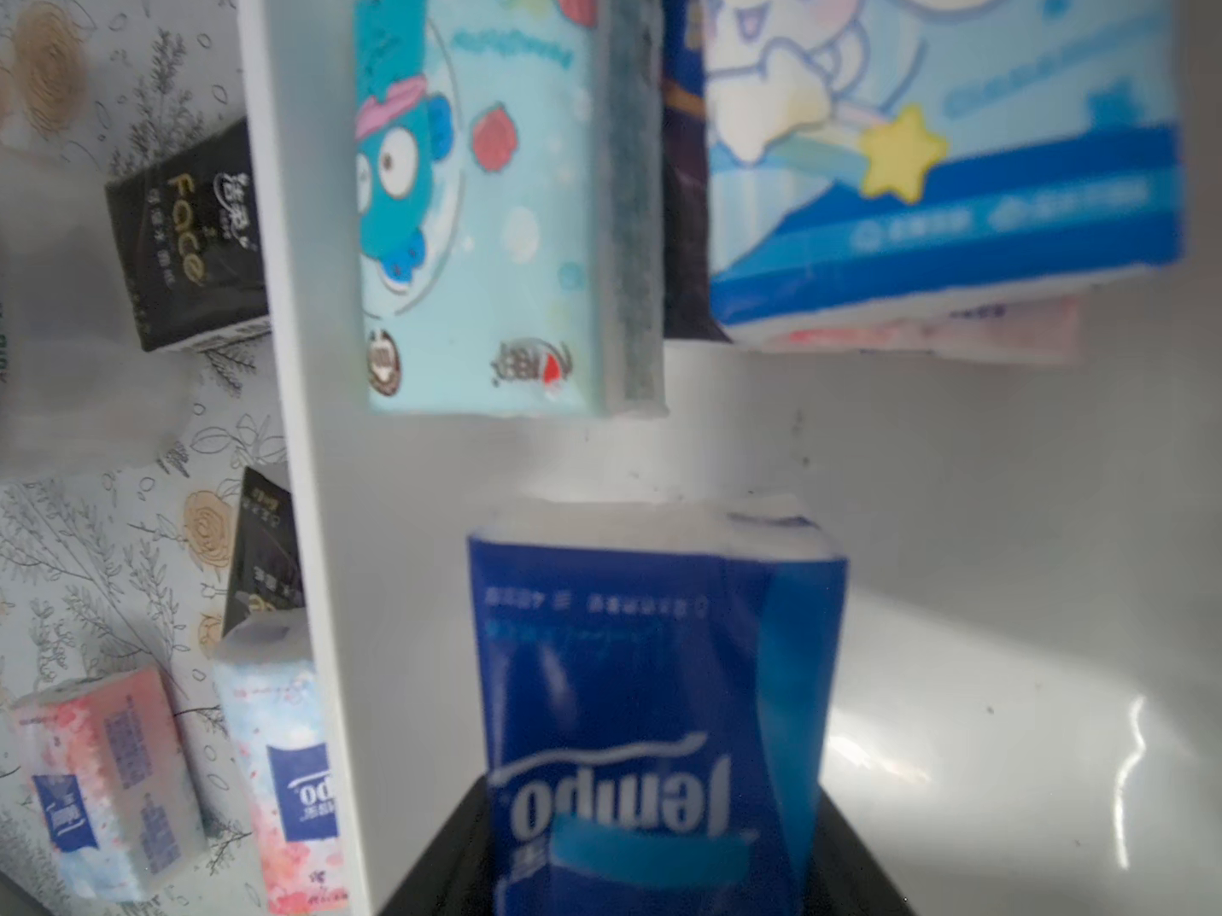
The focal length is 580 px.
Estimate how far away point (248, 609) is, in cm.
17.3
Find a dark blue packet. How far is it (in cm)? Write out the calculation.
Pixel: (658, 667)
Edge pixels: (486, 746), (822, 746)
Size in pixels = 822 − 486 = 336 px
True size ≈ 4.1 cm
Depth = focal length × true size / size in pixels = 580 × 4.1 / 336 = 7.1 cm
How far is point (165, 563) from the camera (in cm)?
21.9
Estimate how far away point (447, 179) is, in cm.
8.5
